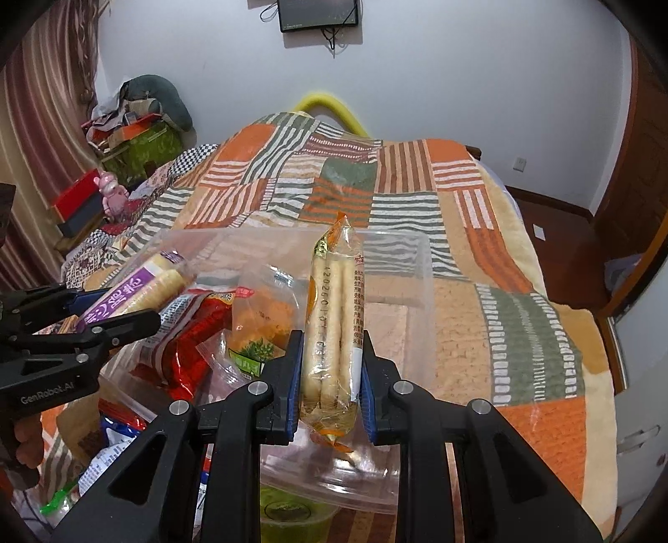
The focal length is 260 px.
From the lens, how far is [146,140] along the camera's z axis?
3.621ft

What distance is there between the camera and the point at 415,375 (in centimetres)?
16.2

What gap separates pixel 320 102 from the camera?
46.48 inches

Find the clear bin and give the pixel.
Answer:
(417, 267)

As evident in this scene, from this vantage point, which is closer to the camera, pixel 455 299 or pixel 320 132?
pixel 455 299

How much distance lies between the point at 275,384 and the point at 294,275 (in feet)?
0.428

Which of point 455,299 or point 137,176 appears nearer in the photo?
point 455,299

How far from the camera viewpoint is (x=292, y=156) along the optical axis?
1.753ft

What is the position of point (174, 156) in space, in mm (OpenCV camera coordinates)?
(-1011, -808, 1364)

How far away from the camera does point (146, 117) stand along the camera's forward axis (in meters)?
1.051

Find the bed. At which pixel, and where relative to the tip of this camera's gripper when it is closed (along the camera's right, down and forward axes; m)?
[521, 334], offset (0.155, 0.009, 0.030)

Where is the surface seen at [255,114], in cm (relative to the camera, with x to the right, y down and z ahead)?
(-42.3, -97.4, 128.5)

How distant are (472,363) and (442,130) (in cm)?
148.0

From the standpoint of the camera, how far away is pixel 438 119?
1.149 metres

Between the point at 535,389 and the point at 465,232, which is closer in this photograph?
the point at 535,389

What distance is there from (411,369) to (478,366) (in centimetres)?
5.1

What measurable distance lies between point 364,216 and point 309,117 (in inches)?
19.16

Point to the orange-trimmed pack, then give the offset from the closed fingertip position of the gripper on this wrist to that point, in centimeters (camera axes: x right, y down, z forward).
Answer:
(334,317), offset (0.2, -2.1, -2.9)

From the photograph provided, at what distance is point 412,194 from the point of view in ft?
1.467

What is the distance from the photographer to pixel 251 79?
1.109 meters
